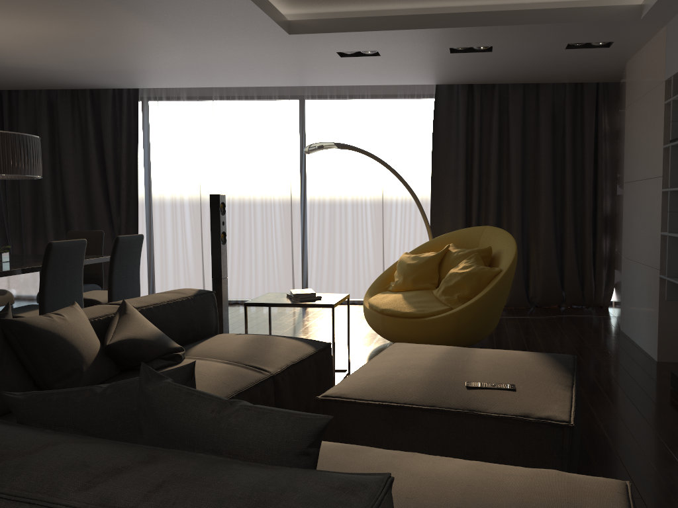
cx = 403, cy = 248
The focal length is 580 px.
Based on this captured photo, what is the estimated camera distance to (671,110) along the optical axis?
4126 mm

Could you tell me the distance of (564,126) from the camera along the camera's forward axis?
648cm

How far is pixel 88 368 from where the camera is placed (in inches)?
93.6

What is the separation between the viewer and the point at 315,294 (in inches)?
153

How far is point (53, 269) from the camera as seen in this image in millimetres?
3782

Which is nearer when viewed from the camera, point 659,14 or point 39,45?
point 659,14

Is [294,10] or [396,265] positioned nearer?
[294,10]

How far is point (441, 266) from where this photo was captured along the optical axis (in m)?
5.05

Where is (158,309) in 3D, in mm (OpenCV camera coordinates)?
(-1334, 333, 3178)

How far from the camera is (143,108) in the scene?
22.7ft

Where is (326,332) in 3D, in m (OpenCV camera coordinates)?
(-0.72, 0.79, 5.48)

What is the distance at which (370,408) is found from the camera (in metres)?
2.39

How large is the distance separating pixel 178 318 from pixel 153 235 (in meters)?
4.17

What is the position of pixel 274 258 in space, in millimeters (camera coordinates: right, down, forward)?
(-1555, 130, 7040)

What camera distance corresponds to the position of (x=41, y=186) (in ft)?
22.2

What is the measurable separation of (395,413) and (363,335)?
3.03 metres

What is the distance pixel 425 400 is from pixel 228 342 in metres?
1.32

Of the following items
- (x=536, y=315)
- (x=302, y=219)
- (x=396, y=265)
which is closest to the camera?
(x=396, y=265)

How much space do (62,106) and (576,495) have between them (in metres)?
7.20

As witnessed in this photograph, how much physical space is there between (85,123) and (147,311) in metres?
4.70

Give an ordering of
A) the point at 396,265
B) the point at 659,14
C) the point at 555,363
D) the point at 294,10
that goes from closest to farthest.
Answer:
1. the point at 555,363
2. the point at 659,14
3. the point at 294,10
4. the point at 396,265

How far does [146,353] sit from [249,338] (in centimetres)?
69

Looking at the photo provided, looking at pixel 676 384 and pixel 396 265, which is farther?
pixel 396 265
